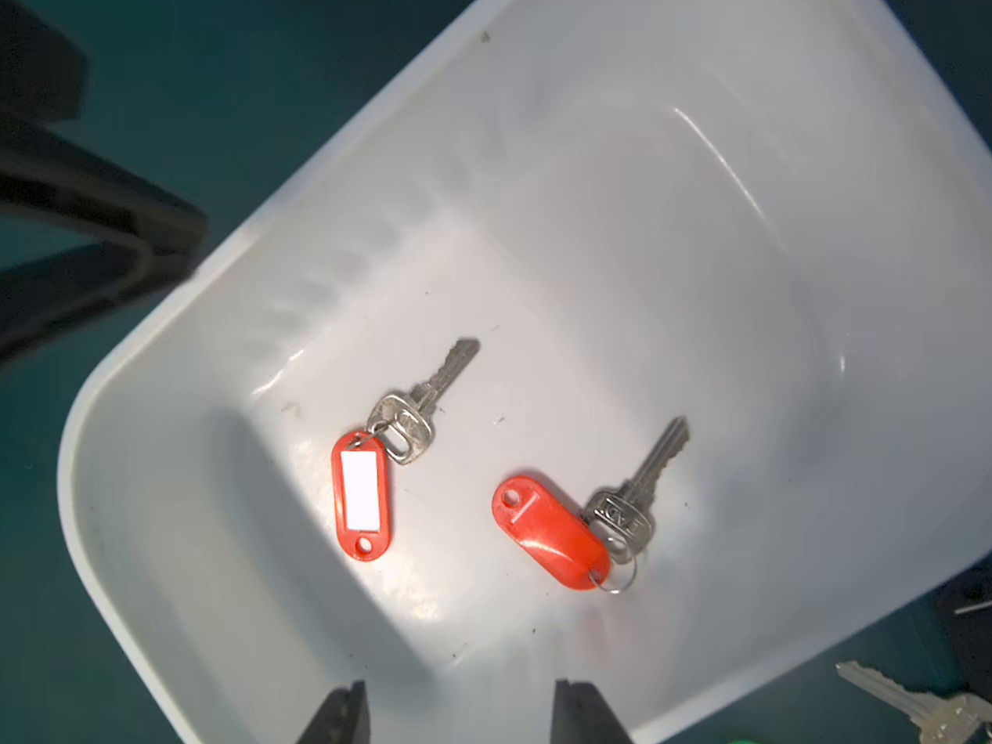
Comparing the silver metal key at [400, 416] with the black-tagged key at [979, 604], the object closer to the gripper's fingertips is the silver metal key.
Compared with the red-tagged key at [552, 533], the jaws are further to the left in the image.
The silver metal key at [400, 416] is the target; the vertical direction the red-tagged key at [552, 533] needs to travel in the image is up.
